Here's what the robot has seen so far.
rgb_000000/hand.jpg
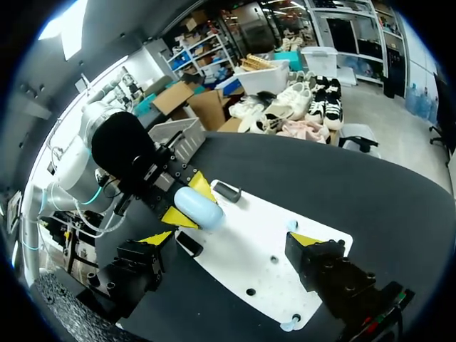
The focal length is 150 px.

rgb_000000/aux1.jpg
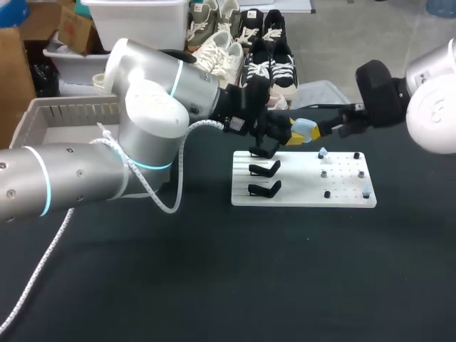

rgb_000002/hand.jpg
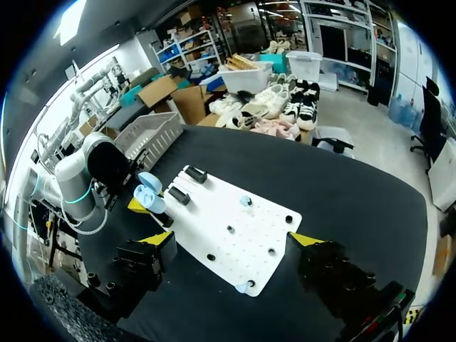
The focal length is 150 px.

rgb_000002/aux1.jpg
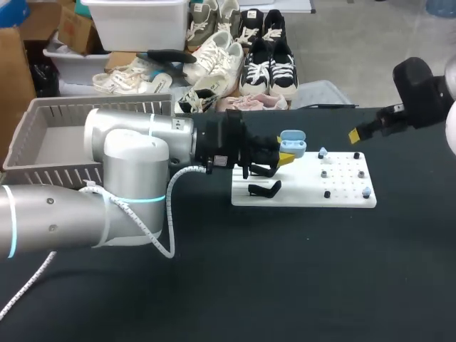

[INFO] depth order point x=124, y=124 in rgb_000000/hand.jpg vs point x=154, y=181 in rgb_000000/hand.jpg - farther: Point x=154, y=181 in rgb_000000/hand.jpg
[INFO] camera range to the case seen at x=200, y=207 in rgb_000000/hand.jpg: 4.9 inches
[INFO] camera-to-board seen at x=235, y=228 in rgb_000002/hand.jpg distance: 9.9 inches
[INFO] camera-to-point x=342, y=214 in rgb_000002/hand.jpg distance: 8.5 inches
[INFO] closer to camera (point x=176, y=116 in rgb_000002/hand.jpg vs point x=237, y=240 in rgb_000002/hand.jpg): Point x=237, y=240 in rgb_000002/hand.jpg
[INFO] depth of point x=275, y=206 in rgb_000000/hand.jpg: 9.6 inches
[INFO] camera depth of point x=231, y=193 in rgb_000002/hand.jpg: 11.7 inches
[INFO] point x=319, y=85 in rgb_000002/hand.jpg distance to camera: 35.2 inches
